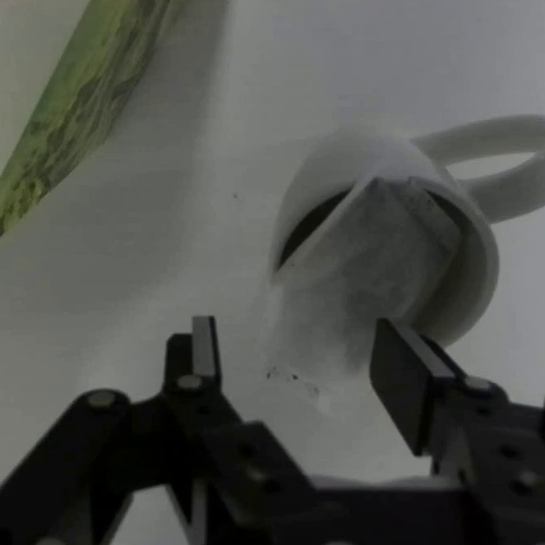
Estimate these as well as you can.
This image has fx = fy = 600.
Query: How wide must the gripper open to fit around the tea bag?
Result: About 4.5 cm.
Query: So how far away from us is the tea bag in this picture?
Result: Depth: 18.8 cm.
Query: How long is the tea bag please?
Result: My estimate is 7.9 cm.
